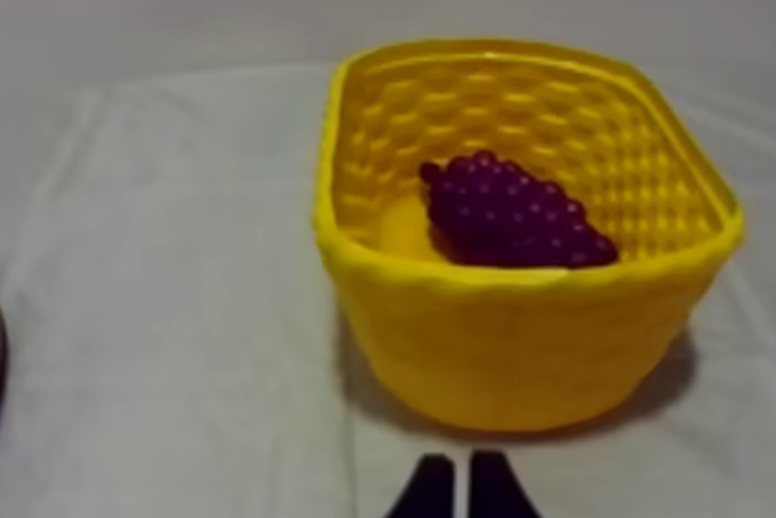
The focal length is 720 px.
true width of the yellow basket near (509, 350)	16.2 centimetres
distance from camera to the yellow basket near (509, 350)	26.4 centimetres
